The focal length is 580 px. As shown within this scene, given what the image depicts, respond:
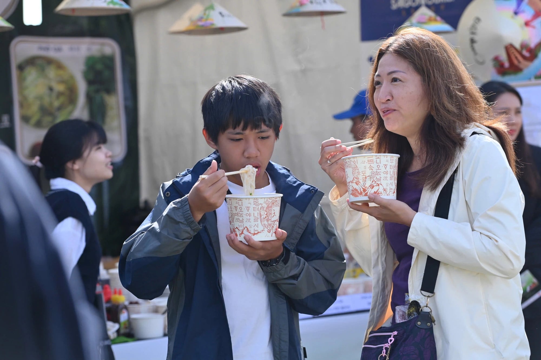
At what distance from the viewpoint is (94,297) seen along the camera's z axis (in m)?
3.32

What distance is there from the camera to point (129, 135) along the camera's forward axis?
5871 millimetres

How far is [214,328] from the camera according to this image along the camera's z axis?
1.95 meters

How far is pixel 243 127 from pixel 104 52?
4052 millimetres

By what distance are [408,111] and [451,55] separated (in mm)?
283

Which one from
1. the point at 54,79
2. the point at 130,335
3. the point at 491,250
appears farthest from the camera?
the point at 54,79

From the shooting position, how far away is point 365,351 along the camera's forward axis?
2.10 metres

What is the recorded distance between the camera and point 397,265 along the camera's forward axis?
2.25 metres

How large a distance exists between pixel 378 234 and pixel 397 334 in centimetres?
42

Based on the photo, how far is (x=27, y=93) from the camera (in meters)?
5.32

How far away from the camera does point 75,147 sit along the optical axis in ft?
12.1

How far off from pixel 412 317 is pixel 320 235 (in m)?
0.45

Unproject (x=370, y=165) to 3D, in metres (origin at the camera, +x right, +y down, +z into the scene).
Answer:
(0.35, -0.05, 2.02)

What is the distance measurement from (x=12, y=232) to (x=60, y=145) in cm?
290

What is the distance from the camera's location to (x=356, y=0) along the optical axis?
5.57m

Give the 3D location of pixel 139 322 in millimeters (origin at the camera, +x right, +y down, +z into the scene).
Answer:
(-950, 1034, 4223)

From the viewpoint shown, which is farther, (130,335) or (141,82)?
(141,82)

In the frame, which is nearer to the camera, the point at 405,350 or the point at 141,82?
the point at 405,350

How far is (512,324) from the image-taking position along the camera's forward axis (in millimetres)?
1899

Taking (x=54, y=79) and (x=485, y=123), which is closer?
(x=485, y=123)

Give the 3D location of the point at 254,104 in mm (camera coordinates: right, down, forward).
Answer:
(-59, -270, 2090)

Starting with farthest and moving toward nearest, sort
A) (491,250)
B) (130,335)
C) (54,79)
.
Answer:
(54,79)
(130,335)
(491,250)

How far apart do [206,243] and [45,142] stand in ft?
6.94
